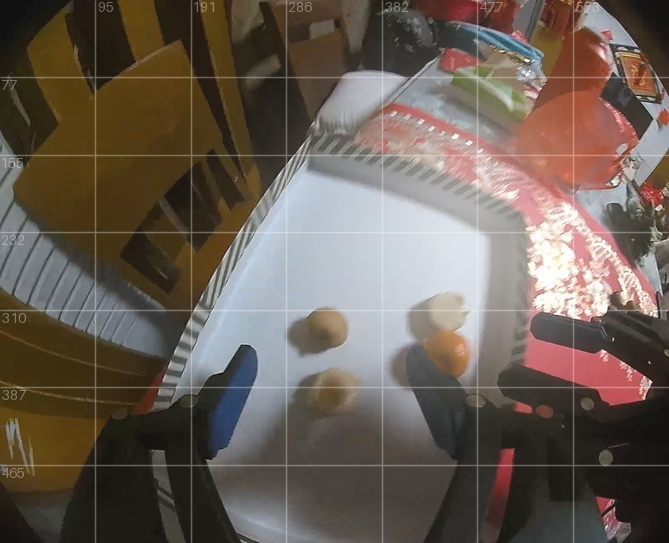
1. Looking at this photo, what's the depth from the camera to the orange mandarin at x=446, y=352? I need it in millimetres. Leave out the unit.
148
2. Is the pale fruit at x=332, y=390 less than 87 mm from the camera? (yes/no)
no
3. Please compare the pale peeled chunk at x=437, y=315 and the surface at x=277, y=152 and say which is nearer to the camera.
pale peeled chunk at x=437, y=315
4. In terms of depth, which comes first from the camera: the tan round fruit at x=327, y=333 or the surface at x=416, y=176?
tan round fruit at x=327, y=333
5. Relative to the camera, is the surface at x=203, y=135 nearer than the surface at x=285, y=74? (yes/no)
yes
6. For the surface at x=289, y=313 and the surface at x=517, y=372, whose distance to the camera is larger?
surface at x=289, y=313
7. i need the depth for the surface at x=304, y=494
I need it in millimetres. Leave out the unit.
133
